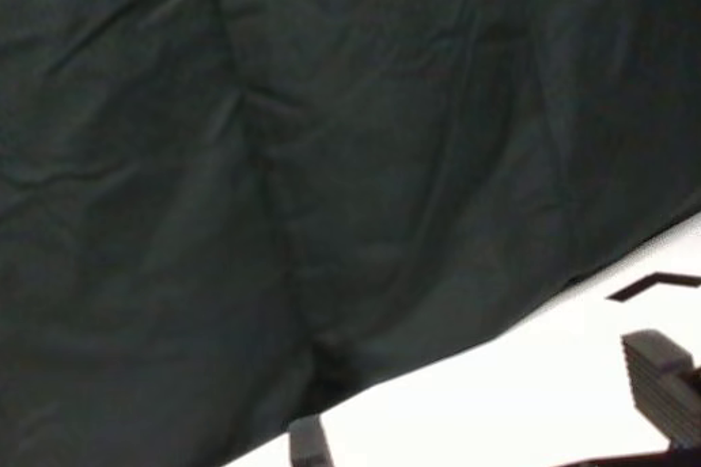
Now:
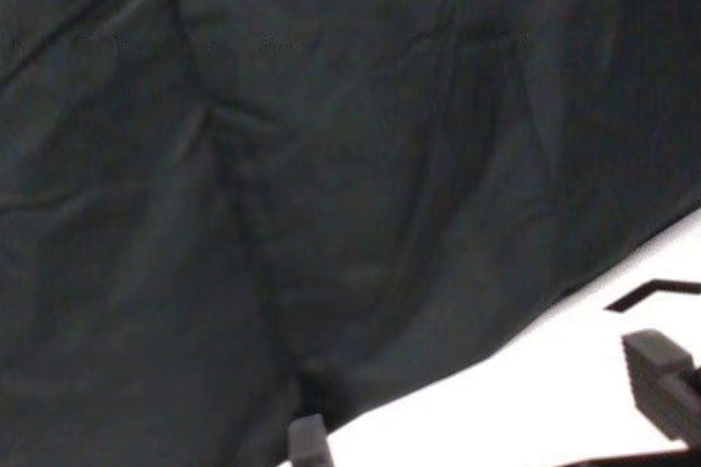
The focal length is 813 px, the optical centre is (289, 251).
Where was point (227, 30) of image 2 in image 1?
[262, 22]
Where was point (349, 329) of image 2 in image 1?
[363, 305]
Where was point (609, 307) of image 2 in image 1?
[611, 296]
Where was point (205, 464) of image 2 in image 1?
[225, 422]
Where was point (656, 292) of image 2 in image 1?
[658, 284]
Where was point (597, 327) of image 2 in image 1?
[599, 317]
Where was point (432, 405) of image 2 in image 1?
[437, 379]
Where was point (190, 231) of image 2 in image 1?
[220, 207]
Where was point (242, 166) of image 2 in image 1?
[270, 149]
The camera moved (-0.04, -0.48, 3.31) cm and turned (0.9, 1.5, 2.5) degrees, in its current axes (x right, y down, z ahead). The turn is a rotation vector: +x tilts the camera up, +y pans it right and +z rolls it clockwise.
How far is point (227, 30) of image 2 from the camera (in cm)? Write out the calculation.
In image 1: (262, 22)
Lens distortion: small
With the camera's turn undone = (262, 22) rotated by (-0.9, -1.5, -2.5) degrees = (231, 37)
Parallax in y = 37 − 30 = 7 px, too small to triangulate
Depth ≈ 38.9 cm
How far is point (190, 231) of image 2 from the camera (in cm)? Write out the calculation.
In image 1: (220, 207)
Lens distortion: small
With the camera's turn undone = (220, 207) rotated by (-0.9, -1.5, -2.5) degrees = (197, 223)
Parallax in y = 223 − 231 = -8 px, too small to triangulate
Depth ≈ 39.7 cm
